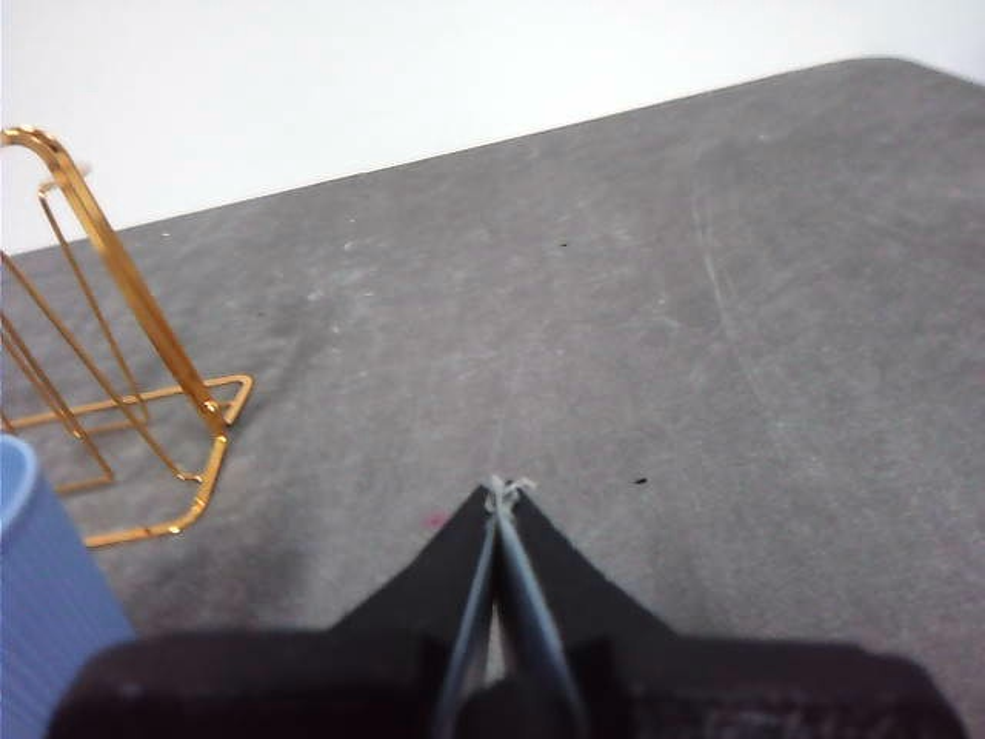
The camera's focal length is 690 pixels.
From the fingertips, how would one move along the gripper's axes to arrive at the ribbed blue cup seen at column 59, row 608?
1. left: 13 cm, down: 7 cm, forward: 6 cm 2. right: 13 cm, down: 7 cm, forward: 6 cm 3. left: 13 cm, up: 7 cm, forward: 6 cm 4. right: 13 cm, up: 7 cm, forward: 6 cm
1
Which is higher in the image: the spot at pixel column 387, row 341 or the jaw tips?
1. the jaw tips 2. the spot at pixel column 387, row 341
2
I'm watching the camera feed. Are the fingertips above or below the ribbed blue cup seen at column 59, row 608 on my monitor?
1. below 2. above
2
